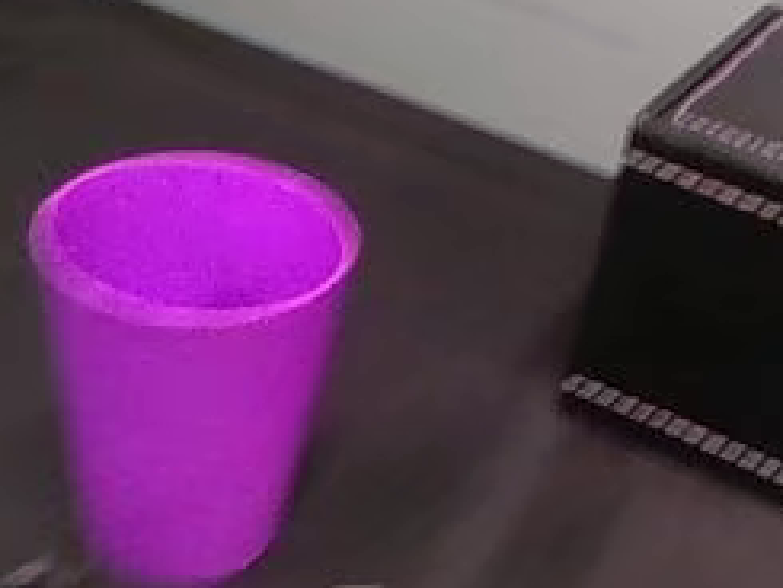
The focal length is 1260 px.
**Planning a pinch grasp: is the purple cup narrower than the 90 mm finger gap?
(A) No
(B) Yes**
B

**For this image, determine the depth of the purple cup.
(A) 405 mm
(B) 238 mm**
B

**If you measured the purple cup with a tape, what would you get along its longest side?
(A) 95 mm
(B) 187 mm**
A

